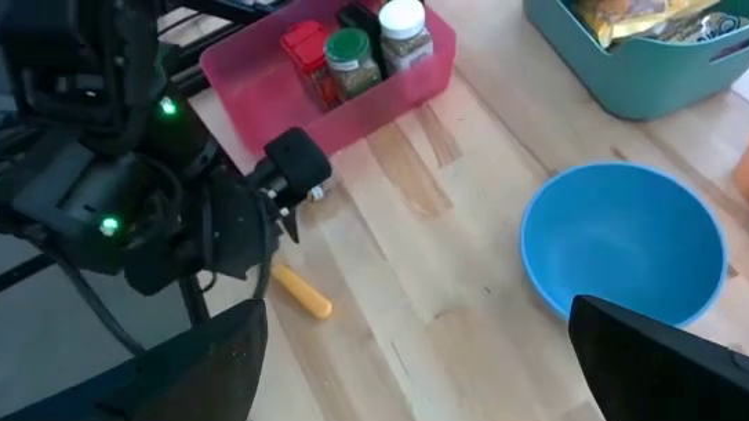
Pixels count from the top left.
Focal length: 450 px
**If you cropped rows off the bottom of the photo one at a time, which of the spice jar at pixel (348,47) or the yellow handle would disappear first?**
the yellow handle

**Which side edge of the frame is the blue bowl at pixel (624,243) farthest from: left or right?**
left

